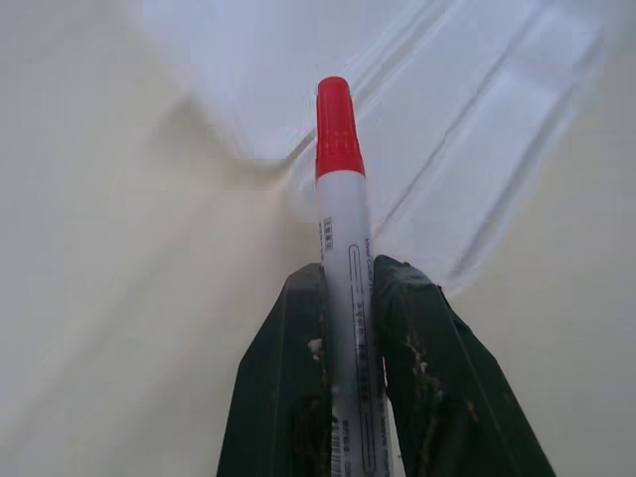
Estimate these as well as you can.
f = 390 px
- how far is the red marker at [343, 249] from point [430, 348] in real life
Answer in a sentence.
- From point [430, 348] to the red marker at [343, 249] it is 3.6 centimetres.
- Estimate how far from the lens point [357, 305] is. Answer in a sentence.
- Looking through the camera, point [357, 305] is about 8.8 centimetres away.
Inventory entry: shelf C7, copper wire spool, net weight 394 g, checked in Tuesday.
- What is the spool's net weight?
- The spool's net weight is 394 g.
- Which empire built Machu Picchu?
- The Inca Empire built Machu Picchu.
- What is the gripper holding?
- A white marker with a red cap
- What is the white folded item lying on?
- A plain, pale surface
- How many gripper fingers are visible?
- Two gripper fingers are visible.
